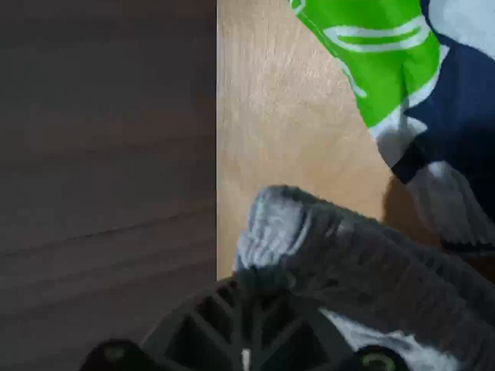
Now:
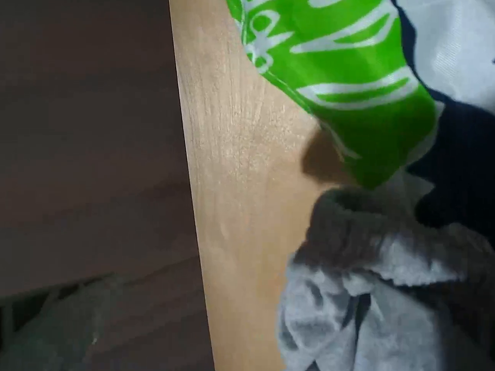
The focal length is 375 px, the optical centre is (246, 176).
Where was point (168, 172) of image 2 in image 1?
[193, 122]
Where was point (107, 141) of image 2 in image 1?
[138, 84]
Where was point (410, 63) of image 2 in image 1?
[424, 12]
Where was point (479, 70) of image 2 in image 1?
[483, 18]
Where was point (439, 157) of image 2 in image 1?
[438, 98]
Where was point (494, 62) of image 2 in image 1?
out of view
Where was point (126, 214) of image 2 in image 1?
[148, 158]
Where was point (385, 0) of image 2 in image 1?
out of view
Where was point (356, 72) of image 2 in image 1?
[376, 19]
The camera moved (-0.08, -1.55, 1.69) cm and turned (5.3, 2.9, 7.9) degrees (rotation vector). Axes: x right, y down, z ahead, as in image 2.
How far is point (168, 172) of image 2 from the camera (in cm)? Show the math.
Same point in image 1: (193, 122)
Lens distortion: small
Corrected for the turn = (193, 122) rotated by (-5.3, -2.9, -7.9) degrees = (169, 166)
Disparity in y = 166 − 172 = -6 px, too small to triangulate
Estimated depth ≈ 84.9 cm
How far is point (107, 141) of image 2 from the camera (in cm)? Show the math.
Same point in image 1: (138, 84)
Lens distortion: small
Corrected for the turn = (138, 84) rotated by (-5.3, -2.9, -7.9) degrees = (110, 136)
Disparity in y = 136 − 141 = -5 px, too small to triangulate
Estimated depth ≈ 75.3 cm
